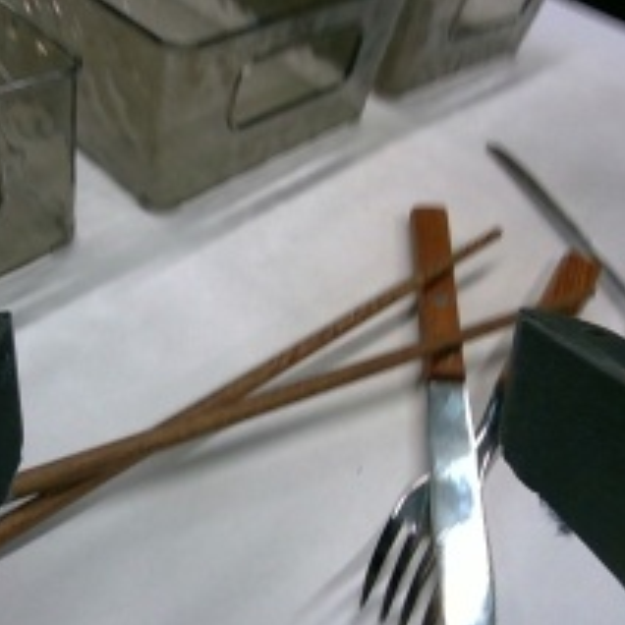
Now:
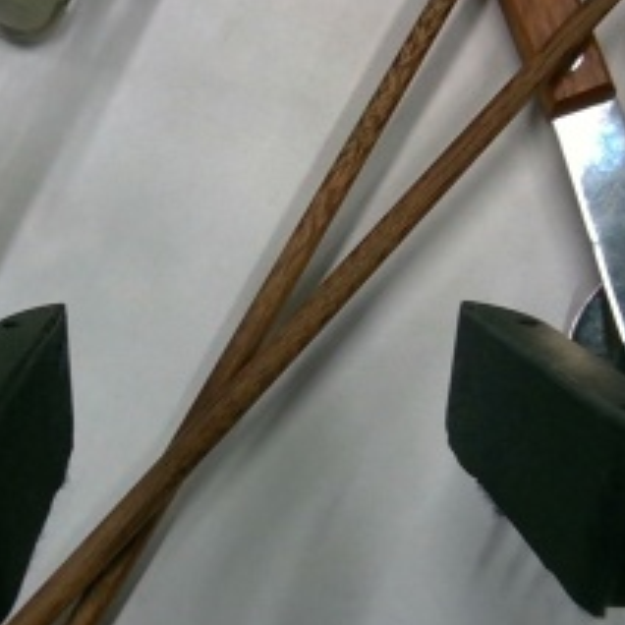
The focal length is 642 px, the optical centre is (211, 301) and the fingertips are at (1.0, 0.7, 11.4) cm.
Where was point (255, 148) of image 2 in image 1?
[256, 322]
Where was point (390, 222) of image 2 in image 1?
[324, 376]
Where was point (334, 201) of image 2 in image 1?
[296, 358]
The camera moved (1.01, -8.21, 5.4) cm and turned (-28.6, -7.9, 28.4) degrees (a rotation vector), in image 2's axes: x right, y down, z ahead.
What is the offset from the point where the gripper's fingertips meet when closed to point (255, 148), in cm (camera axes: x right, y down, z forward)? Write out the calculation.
Same point in image 1: (256, 322)
Lens distortion: small
Without the rotation = (256, 322) rotated by (28.6, 7.9, -28.4) degrees = (274, -65)
Shift in y = -65 - 148 = -213 px
Pixels from centre = -65 - 301 = -366 px
Depth = (focal length · move down - pixels from centre · move ahead) / shift = (642 · (-8.21) - (-366) · 5.4) / (-213) = (-5270.82 - (-1976.4)) / (-213) = -3294.42 / (-213) = 15.5 cm
Right of the camera = (x - centre x) · depth / focal length = (255 - 211) · 15.5 / 642 = 1.1 cm
Down from the camera = (y - centre y) · depth / focal length = (148 - 301) · 15.5 / 642 = -3.7 cm
From the fingertips = (right, down, depth) - fingertips = (1.1, -3.7, 15.5) - (1.0, 0.7, 11.4) = (0.1, -4.4, 4.1) cm
Is that point where the fingertips would close? no
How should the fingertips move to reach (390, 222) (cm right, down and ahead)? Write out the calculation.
Same point in image 1: (324, 376)
Lens distortion: small
Without the rotation = (324, 376) rotated by (28.6, 7.9, -28.4) degrees = (371, -46)
Shift in y = -46 - 222 = -268 px
Pixels from centre = -46 - 301 = -347 px
Depth = (focal length · move down - pixels from centre · move ahead) / shift = (642 · (-8.21) - (-347) · 5.4) / (-268) = (-5270.82 - (-1873.8)) / (-268) = -3397.02 / (-268) = 12.7 cm
Right of the camera = (x - centre x) · depth / focal length = (390 - 211) · 12.7 / 642 = 3.5 cm
Down from the camera = (y - centre y) · depth / focal length = (222 - 301) · 12.7 / 642 = -1.6 cm
From the fingertips = (right, down, depth) - fingertips = (3.5, -1.6, 12.7) - (1.0, 0.7, 11.4) = (2.5, -2.3, 1.3) cm
Is that point where the fingertips would close? no
